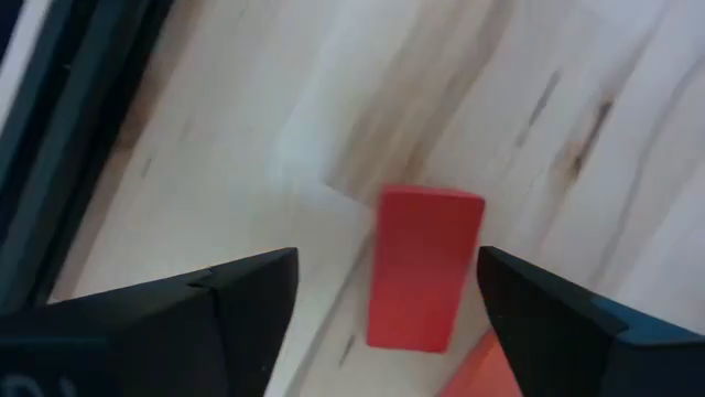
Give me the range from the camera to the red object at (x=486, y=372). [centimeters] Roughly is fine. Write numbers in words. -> twelve centimetres
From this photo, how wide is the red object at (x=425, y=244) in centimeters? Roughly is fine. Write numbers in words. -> three centimetres
